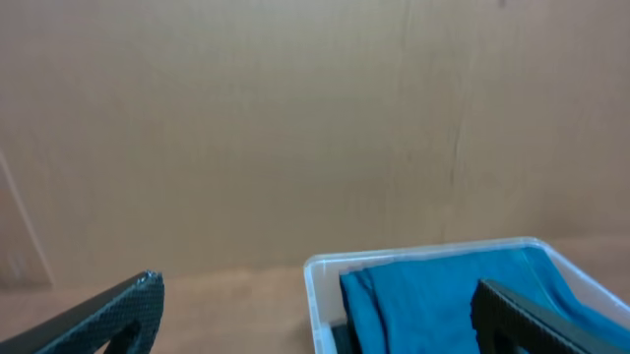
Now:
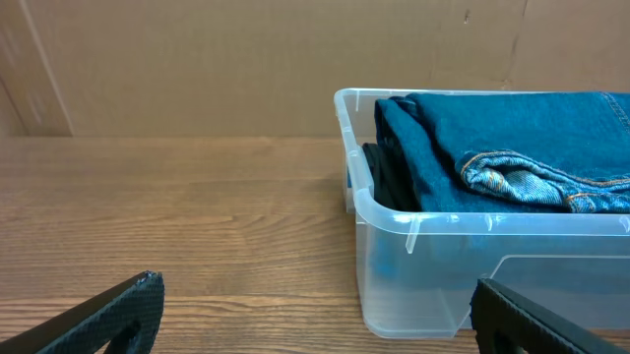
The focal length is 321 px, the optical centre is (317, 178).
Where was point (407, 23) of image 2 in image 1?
[360, 169]
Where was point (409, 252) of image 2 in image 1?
out of view
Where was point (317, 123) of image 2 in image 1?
[289, 253]
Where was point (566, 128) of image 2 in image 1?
hidden
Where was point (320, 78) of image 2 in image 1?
[289, 217]
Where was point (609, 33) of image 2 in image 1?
[522, 163]
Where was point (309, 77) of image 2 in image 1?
[279, 217]
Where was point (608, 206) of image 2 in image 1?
out of view
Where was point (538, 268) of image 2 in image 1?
out of view
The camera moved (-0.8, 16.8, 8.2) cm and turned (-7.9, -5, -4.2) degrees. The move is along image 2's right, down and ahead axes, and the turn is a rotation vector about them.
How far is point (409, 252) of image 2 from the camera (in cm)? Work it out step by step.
In image 1: out of view, so can't triangulate
Estimated depth: about 19.8 cm
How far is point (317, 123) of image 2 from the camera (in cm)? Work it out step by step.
In image 1: (289, 253)
Lens distortion: small
Without the rotation = (289, 253) rotated by (7.9, 5, 4.2) degrees = (314, 206)
Shift in y = 206 - 123 = 83 px
Pixels from centre = 206 - 178 = 28 px
Depth = (focal length * move down - pixels from centre * move ahead) / shift = (321 * 16.8 - 28 * 8.2) / 83 = (5392.8 - 229.6) / 83 = 5163.2 / 83 = 62.2 cm
